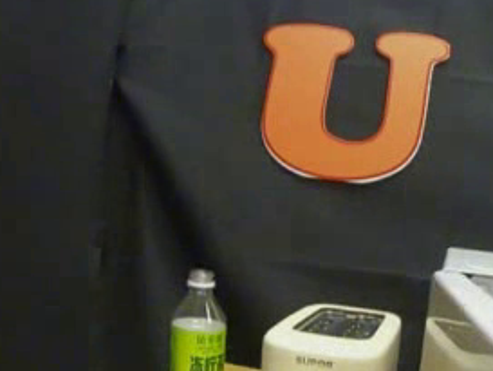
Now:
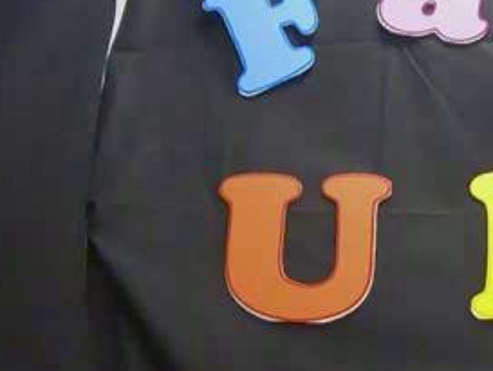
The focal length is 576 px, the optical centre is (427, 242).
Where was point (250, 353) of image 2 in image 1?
[277, 209]
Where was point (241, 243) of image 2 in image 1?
[282, 93]
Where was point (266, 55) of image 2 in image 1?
out of view
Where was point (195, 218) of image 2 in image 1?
[234, 65]
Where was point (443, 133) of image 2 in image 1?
out of view
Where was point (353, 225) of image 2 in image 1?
[405, 84]
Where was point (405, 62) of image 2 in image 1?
out of view
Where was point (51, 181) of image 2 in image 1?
[83, 23]
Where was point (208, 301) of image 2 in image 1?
[238, 151]
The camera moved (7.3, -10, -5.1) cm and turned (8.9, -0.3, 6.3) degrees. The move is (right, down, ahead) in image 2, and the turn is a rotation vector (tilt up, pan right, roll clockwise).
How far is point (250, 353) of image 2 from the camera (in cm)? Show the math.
Same point in image 1: (277, 209)
Lens distortion: too large to triangulate
Depth by eye ≈ 94.2 cm
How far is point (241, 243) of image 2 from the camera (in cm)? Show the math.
Same point in image 1: (282, 93)
Lens distortion: too large to triangulate
Depth by eye ≈ 96.8 cm
